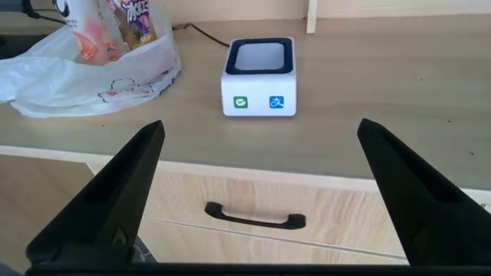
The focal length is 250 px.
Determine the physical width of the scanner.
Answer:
9.6 cm.
